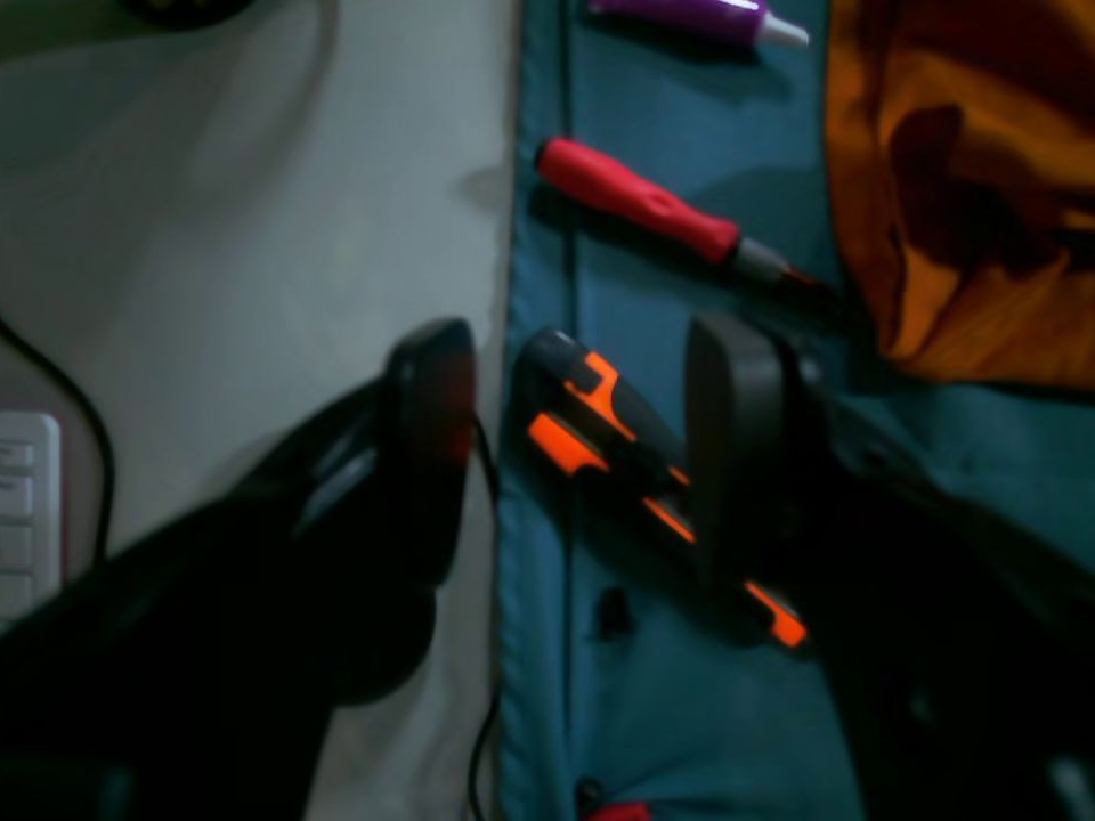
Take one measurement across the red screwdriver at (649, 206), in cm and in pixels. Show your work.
Actual size ≈ 12.7 cm
Edges: (539, 151), (840, 302)
Size in pixels = √((840 - 539)² + (302 - 151)²) = 337 px
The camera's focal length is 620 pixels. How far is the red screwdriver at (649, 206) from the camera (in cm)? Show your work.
Depth = focal length × actual size / size in pixels = 620 × 12.7 / 337 = 23.4 cm
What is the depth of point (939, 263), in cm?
21.8
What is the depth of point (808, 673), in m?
0.231
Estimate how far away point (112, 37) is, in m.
0.261
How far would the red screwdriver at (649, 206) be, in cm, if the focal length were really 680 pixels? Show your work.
Depth = focal length × actual size / size in pixels = 680 × 12.7 / 337 = 25.6 cm
